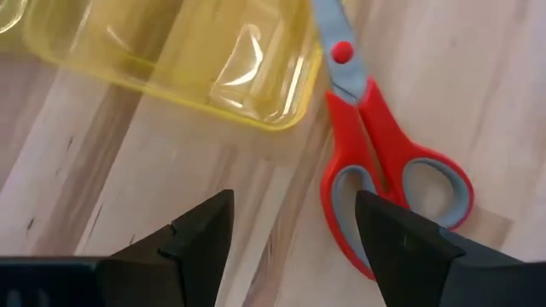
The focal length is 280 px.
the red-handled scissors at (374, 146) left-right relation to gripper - right
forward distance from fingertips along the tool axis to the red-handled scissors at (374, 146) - 0.039 m
